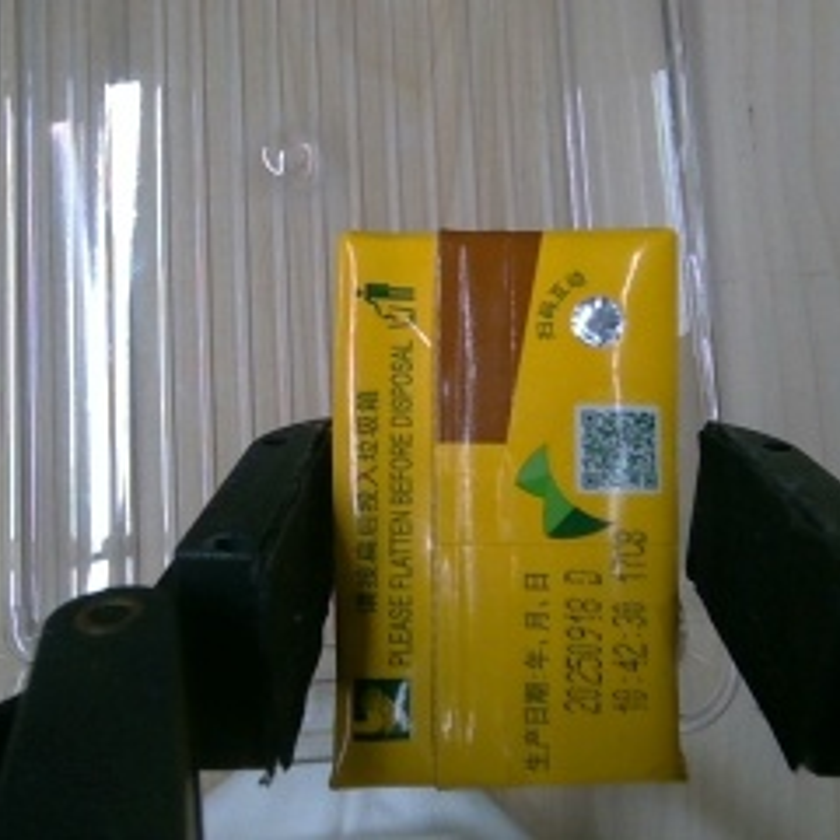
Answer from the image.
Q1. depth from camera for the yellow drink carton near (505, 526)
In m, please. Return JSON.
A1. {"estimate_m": 0.084}

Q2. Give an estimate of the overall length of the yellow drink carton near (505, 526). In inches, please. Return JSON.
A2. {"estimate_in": 2.4}

